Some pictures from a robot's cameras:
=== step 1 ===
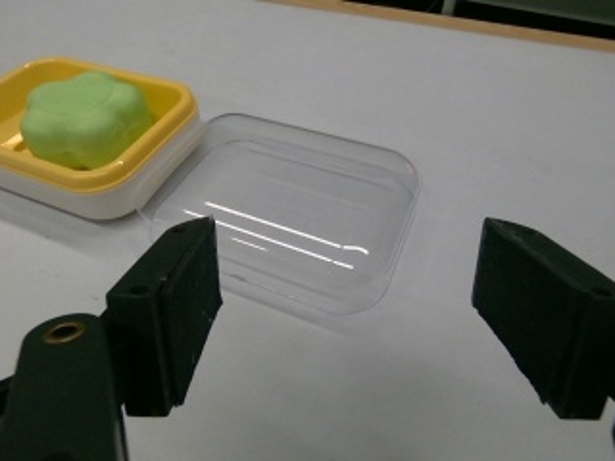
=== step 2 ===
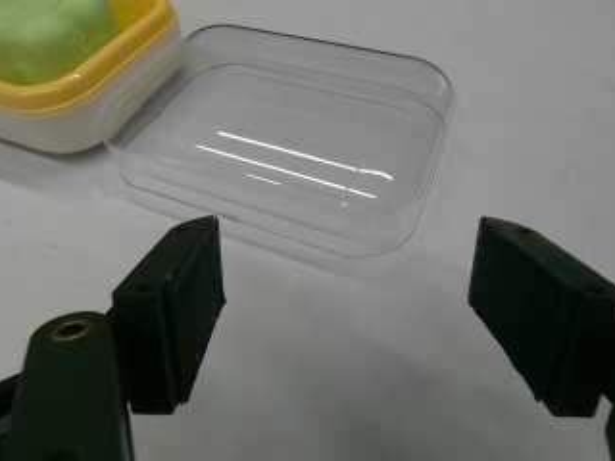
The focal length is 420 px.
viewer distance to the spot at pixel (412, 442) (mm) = 110
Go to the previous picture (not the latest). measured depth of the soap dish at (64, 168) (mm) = 201
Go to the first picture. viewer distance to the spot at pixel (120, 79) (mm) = 260
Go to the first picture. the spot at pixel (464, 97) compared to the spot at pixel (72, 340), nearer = spot at pixel (72, 340)
